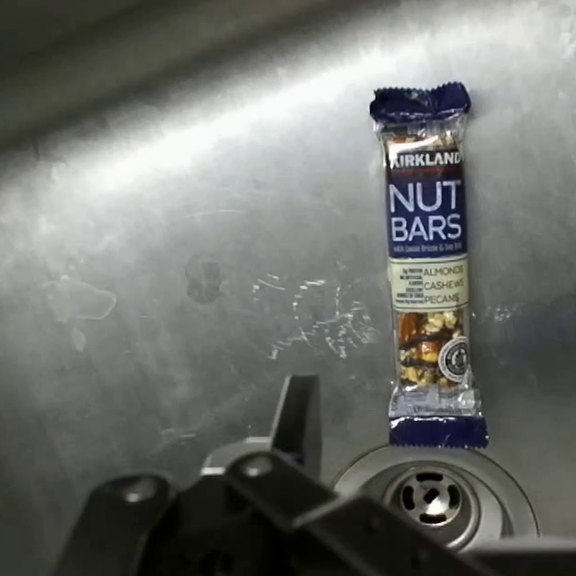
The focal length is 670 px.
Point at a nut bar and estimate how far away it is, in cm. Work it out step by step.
Position in the image: (437, 420)
Edges: (419, 89), (438, 445)
Size in pixels = sqrt((438 - 419)^2 + (445 - 89)^2) = 357 px
Actual size ≈ 15.9 cm
Distance = focal length * actual size / size in pixels = 670 * 15.9 / 357 = 29.8 cm
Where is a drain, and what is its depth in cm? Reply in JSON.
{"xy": [446, 486], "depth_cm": 35.0}
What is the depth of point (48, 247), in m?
0.324
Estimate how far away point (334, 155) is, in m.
0.301
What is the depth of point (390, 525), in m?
0.090
